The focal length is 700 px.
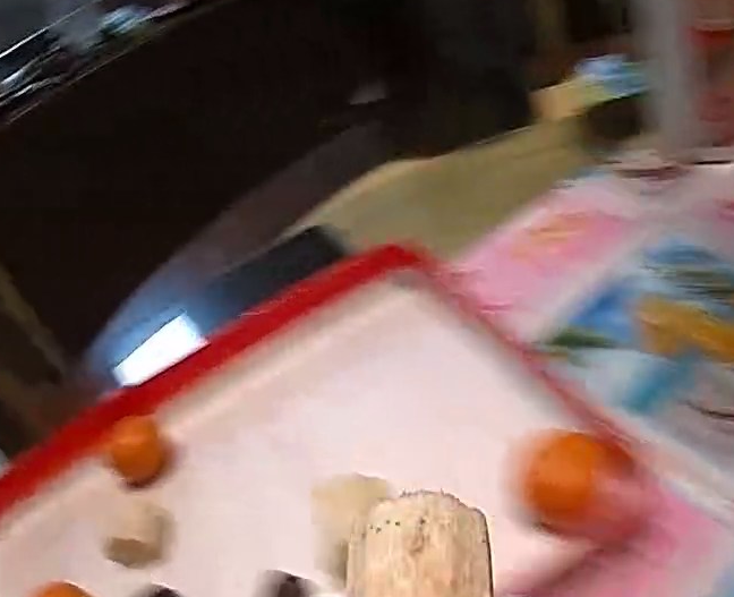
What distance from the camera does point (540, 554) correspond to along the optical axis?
0.783 ft

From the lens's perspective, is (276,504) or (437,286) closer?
(276,504)

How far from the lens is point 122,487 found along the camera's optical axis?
0.334m

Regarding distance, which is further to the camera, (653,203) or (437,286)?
(653,203)

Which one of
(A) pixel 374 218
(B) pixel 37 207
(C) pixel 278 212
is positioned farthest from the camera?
(B) pixel 37 207

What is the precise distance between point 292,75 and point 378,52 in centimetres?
81.5

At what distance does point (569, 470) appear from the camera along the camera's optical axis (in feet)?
0.765

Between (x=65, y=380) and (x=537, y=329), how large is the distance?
1240 mm

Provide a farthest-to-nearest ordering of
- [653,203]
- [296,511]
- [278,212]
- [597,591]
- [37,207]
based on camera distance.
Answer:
[37,207]
[278,212]
[653,203]
[296,511]
[597,591]

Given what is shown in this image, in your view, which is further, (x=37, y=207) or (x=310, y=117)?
(x=310, y=117)

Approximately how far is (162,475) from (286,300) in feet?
0.360

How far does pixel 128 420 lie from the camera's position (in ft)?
1.083

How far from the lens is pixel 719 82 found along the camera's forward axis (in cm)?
38.7

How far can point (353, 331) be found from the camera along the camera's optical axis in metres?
0.372

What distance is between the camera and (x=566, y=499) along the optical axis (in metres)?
0.230

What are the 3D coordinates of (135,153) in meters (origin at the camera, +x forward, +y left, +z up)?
(1.230, 0.426, 0.282)

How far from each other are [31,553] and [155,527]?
93 millimetres

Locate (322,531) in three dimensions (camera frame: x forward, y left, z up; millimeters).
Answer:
(274, 19, -95)

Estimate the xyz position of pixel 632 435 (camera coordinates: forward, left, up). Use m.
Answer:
(0.273, -0.112, -0.055)

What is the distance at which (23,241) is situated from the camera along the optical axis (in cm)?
119.2

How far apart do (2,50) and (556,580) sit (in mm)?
1427

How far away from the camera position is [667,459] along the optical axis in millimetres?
259

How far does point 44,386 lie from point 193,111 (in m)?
0.627
